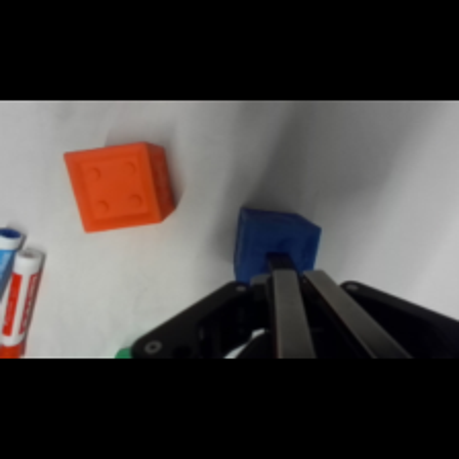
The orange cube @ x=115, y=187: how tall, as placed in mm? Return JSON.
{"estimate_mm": 49}

